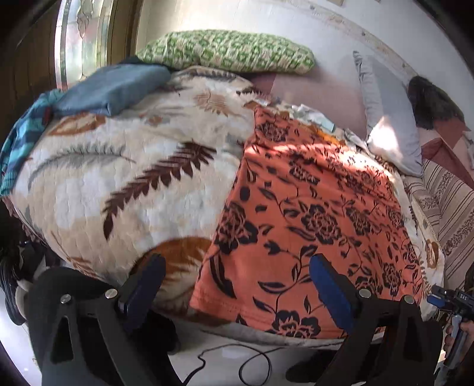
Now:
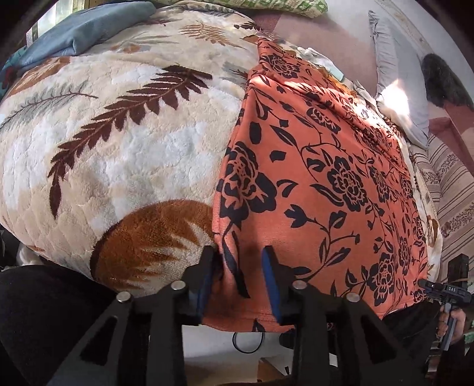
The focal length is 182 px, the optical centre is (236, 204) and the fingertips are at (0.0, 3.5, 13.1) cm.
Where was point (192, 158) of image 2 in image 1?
[202, 210]
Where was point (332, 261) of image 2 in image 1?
[304, 280]
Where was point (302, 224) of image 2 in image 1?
[277, 253]
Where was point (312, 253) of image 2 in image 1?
[285, 273]
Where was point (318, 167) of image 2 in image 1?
[293, 214]
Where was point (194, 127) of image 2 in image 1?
[204, 190]
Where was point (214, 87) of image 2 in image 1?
[218, 159]
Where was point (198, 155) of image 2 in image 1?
[207, 209]
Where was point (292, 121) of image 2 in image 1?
[275, 181]
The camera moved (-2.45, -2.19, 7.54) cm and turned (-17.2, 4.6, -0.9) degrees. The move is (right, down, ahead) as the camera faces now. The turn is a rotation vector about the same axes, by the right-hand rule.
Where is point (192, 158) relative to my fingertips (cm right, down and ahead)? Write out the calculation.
Same point in image 1: (202, 210)
Lens distortion: small
Corrected for the turn = (202, 210) rotated by (17.2, -4.6, 0.9) degrees = (185, 153)
Disparity in x = 185 - 192 = -7 px, too small to triangulate
Estimated depth ≈ 13.8 cm
Right of the camera ≈ -3.5 cm
Down from the camera ≈ -3.6 cm
Offset = (right, down, depth) - fingertips = (-3.5, -3.6, 13.8) - (0.0, 3.5, 13.1) = (-3.5, -7.1, 0.7) cm
Between the fingers? no
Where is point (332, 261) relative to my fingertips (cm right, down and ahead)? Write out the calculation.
Same point in image 1: (304, 280)
Lens distortion: too large to triangulate
Estimated depth ≈ 14.4 cm
Right of the camera ≈ 8.8 cm
Down from the camera ≈ 5.2 cm
Offset = (right, down, depth) - fingertips = (8.8, 5.2, 14.4) - (0.0, 3.5, 13.1) = (8.8, 1.7, 1.3) cm
Between the fingers? no
